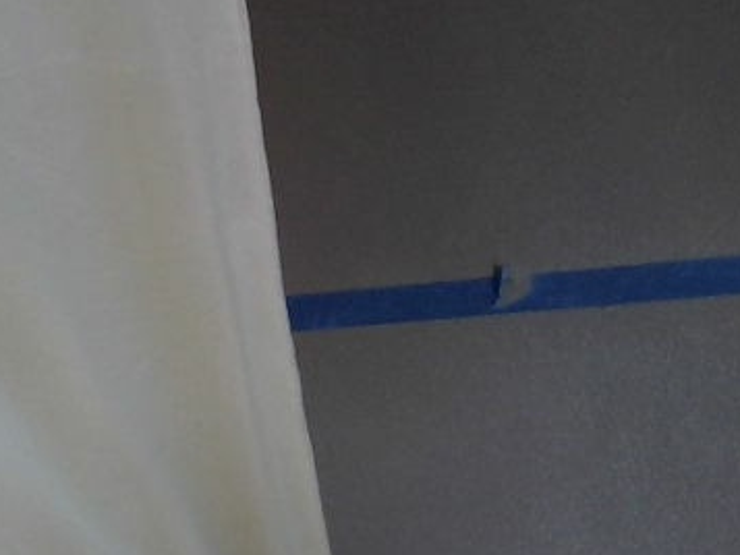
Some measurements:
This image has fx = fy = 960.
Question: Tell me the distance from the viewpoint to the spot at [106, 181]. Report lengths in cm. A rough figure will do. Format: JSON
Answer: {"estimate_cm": 21}

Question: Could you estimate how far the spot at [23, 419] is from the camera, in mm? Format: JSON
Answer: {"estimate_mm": 220}

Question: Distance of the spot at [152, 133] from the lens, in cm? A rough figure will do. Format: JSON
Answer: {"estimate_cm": 21}

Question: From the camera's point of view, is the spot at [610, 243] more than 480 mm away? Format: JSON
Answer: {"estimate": false}

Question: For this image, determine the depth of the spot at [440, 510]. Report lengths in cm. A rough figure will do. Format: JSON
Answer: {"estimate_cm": 27}

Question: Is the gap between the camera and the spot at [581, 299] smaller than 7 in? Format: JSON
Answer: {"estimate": false}

